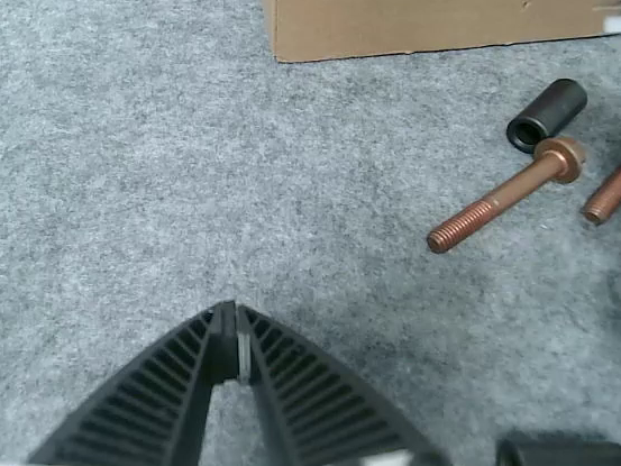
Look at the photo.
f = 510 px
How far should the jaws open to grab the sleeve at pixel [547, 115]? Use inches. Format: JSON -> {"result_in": 0.7}
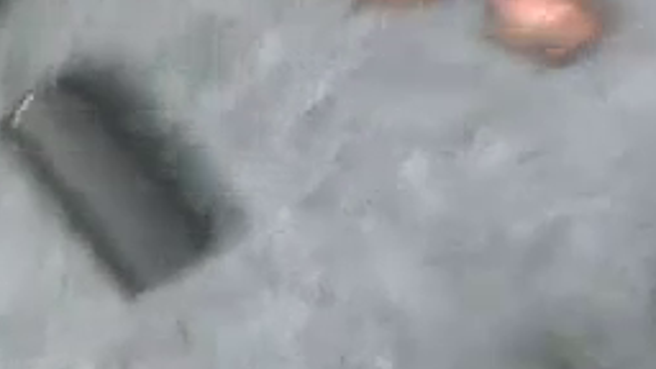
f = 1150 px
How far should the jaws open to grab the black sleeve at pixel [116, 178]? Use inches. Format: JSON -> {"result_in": 0.9}
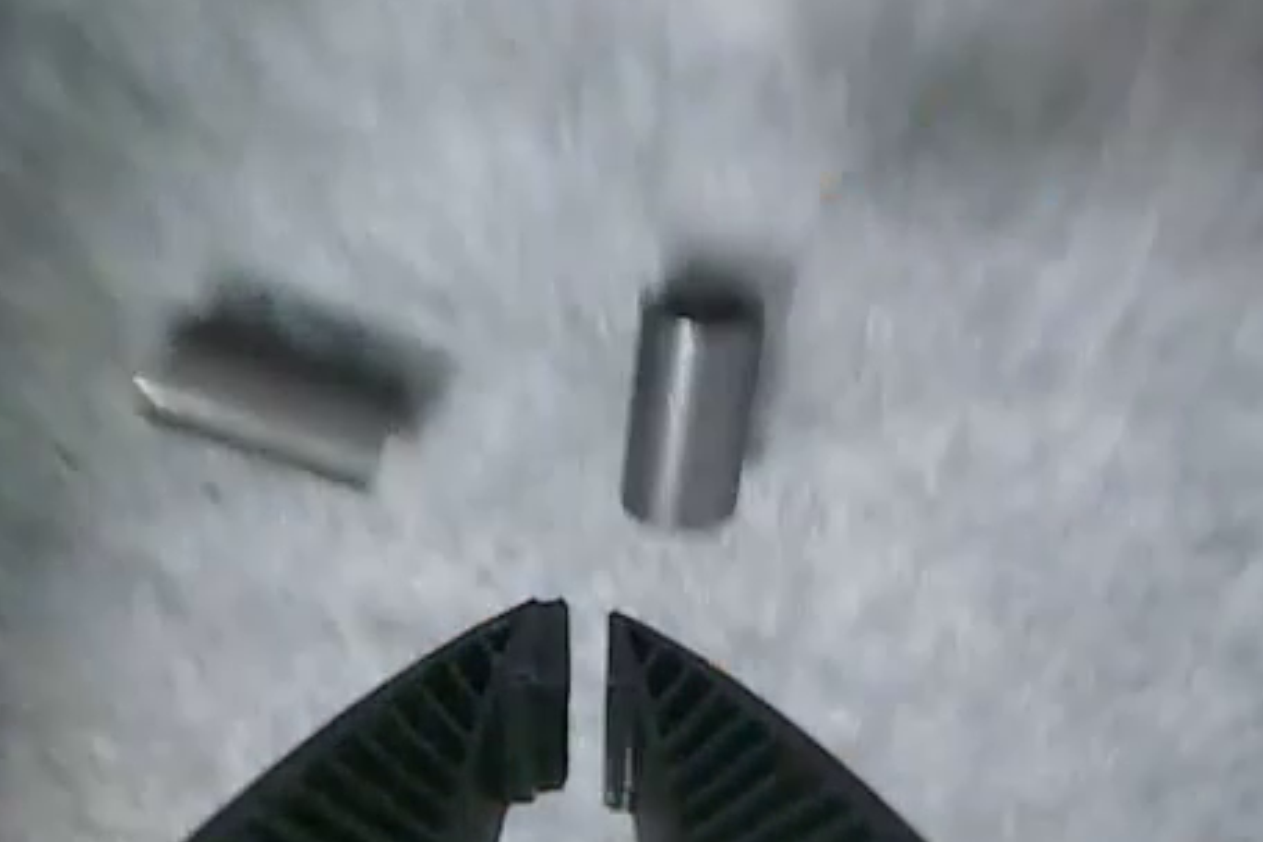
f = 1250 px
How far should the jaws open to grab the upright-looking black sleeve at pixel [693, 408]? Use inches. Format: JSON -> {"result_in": 0.7}
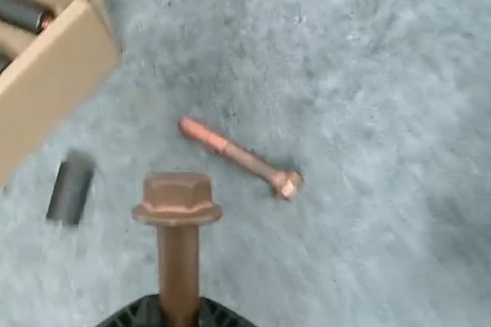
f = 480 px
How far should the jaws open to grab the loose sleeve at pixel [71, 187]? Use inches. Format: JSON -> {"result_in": 0.7}
